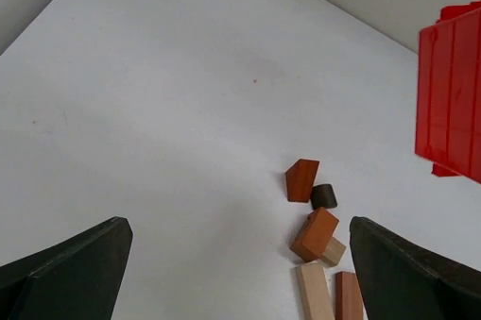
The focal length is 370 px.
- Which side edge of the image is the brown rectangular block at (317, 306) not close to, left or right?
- Left.
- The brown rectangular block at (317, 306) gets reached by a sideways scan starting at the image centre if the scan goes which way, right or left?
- Right.
